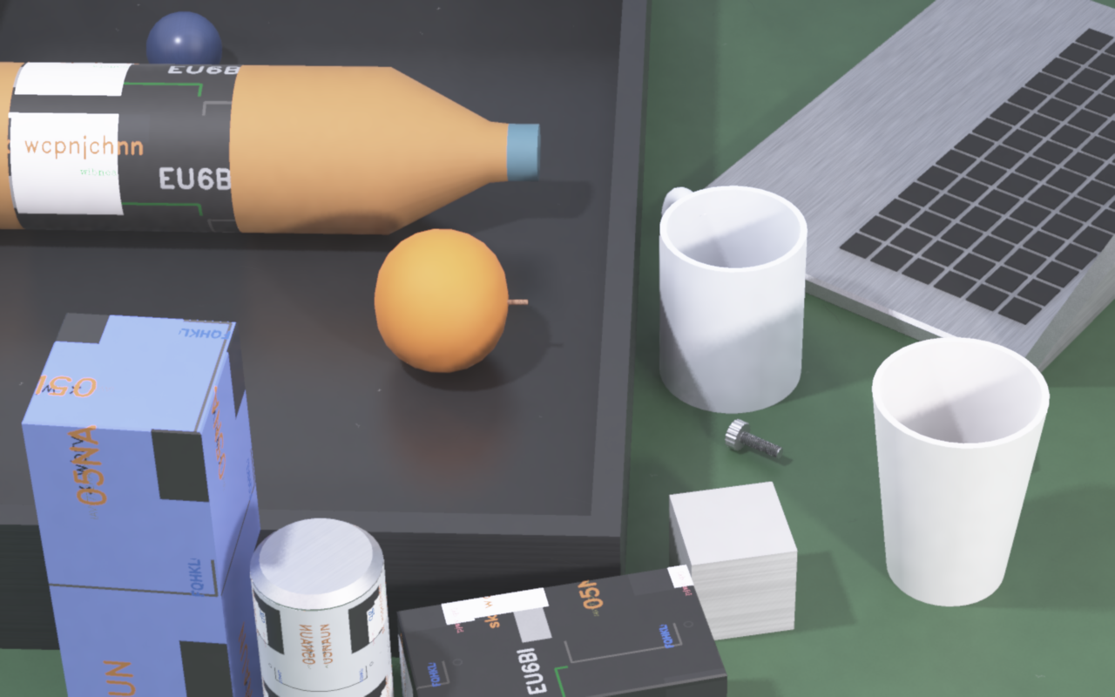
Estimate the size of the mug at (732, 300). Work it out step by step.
Real size ≈ 11.1 cm
Opposite edges: (731, 412), (734, 187)
Size in the image = √((734 - 731)² + (412 - 187)²) = 225 px
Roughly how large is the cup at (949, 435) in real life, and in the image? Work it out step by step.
Real size ≈ 12.0 cm
Opposite edges: (908, 594), (974, 339)
Size in the image = √((974 - 908)² + (594 - 339)²) = 263 px
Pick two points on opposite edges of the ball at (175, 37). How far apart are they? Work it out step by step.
Real size ≈ 4.0 cm
Opposite edges: (148, 37), (219, 37)
Size in the image = 219 - 148 = 71 px
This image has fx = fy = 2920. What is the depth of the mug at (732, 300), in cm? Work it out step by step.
Depth = focal length × real size / size in the image = 2920 × 11.1 / 225 = 144.1 cm
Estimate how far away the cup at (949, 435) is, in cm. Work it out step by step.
Depth = focal length × real size / size in the image = 2920 × 12.0 / 263 = 133.2 cm
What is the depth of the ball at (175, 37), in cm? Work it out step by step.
Depth = focal length × real size / size in the image = 2920 × 4.0 / 71 = 164.5 cm
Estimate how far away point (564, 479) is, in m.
1.394
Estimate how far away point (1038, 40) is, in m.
1.675
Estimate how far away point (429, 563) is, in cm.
126.9
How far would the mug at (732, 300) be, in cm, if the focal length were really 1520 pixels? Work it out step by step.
Depth = focal length × real size / size in the image = 1520 × 11.1 / 225 = 75.0 cm
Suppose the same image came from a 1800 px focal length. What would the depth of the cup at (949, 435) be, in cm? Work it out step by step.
Depth = focal length × real size / size in the image = 1800 × 12.0 / 263 = 82.1 cm
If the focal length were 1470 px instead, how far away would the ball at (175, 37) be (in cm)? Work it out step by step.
Depth = focal length × real size / size in the image = 1470 × 4.0 / 71 = 82.8 cm
